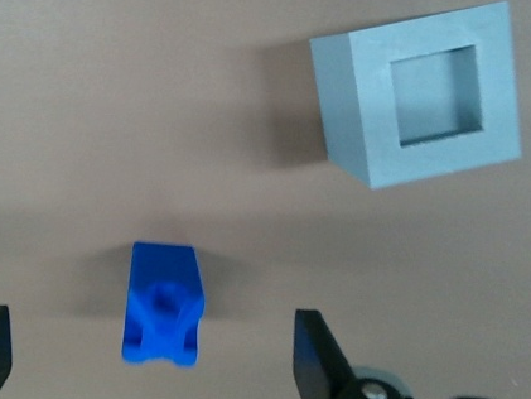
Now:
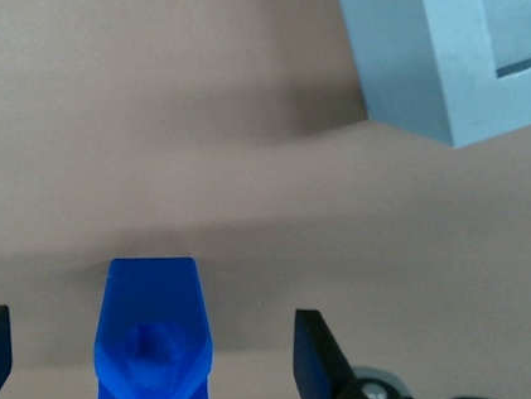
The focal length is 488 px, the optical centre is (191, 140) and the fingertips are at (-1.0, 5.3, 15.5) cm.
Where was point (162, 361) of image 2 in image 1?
[170, 310]
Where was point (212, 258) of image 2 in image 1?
[207, 249]
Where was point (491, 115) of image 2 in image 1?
[394, 170]
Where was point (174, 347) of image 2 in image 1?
[179, 302]
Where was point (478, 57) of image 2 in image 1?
[389, 133]
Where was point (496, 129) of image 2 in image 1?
[397, 179]
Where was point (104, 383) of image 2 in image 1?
[131, 315]
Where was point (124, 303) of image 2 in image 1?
[145, 269]
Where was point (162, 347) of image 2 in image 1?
[171, 302]
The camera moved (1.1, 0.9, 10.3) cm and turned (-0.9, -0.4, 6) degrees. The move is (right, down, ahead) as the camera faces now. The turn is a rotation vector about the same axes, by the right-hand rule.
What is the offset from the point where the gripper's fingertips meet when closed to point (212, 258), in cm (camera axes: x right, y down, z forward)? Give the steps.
In image 1: (207, 249)
Lens distortion: small, but the shift is too small to rely on once the turn is undone
Estimated depth ≈ 26.4 cm
Right of the camera = (x − centre x) × depth / focal length = (212 − 191) × 26.4 / 488 = 1.1 cm
Down from the camera = (y − centre y) × depth / focal length = (258 − 140) × 26.4 / 488 = 6.4 cm
From the fingertips = (right, down, depth) − fingertips = (1.1, 6.4, 26.4) − (-1.0, 5.3, 15.5) = (2.1, 1.1, 10.9) cm
Would closing now pinch that exact spot? no
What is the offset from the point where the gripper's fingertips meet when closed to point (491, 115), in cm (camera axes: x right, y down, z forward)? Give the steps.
In image 1: (394, 170)
Lens distortion: small
With the camera's turn undone = (394, 170) rotated by (0.9, 0.4, -6) degrees = (400, 141)
Disparity in x = 400 − 491 = -91 px
Pixels from centre = 400 − 191 = 209 px
Depth = (focal length × move right − pixels from centre × move ahead) / disparity = (488 × 1.1 − 209 × 10.3) / (-91) = (536.8 − 2152.7) / (-91) = -1615.9 / (-91) = 17.8 cm
Right of the camera = (x − centre x) × depth / focal length = (491 − 191) × 17.8 / 488 = 10.9 cm
Down from the camera = (y − centre y) × depth / focal length = (115 − 140) × 17.8 / 488 = -0.9 cm
From the fingertips = (right, down, depth) − fingertips = (10.9, -0.9, 17.8) − (-1.0, 5.3, 15.5) = (11.9, -6.2, 2.3) cm
Would closing now pinch that exact spot? no
